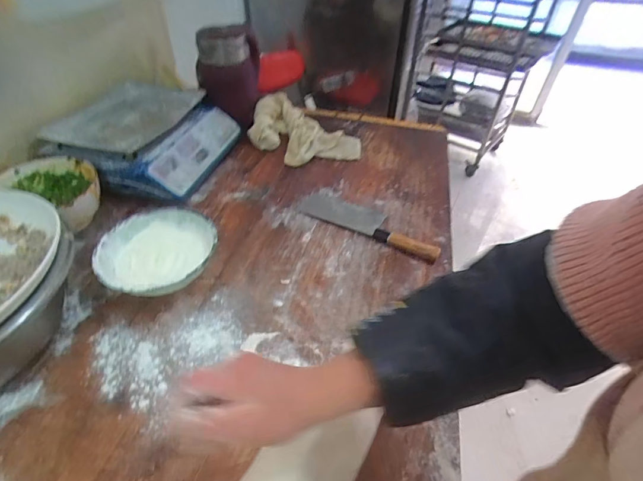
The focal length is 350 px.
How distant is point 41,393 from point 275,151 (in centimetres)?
63.3

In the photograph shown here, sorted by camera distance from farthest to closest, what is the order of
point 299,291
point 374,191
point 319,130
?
point 319,130 → point 374,191 → point 299,291

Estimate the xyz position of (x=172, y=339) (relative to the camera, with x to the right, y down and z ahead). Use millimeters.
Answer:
(-208, 139, 495)

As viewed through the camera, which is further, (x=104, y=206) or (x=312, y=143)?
(x=312, y=143)

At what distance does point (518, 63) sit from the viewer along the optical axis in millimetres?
1546

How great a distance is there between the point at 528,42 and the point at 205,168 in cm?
152.2

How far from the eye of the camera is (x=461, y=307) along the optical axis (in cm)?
28.2

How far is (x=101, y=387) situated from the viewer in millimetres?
443

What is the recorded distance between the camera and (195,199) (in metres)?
0.707

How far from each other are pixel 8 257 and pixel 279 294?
34.8 cm

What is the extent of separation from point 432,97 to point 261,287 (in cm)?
195.8

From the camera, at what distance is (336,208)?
0.712 meters

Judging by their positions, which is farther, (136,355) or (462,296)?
(136,355)

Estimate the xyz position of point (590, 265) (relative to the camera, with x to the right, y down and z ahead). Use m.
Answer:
(0.188, 0.017, 0.248)

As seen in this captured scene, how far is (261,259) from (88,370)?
0.282 meters

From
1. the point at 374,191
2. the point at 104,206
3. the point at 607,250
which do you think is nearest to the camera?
the point at 607,250

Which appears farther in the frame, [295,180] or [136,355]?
[295,180]

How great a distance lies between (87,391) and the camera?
43.8 cm

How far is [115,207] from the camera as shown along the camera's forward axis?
0.650m

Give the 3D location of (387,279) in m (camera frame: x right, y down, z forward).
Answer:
(0.109, 0.065, 0.588)

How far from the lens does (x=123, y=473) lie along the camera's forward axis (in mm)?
380

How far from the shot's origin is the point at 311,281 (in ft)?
1.896

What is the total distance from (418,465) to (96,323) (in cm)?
46.4
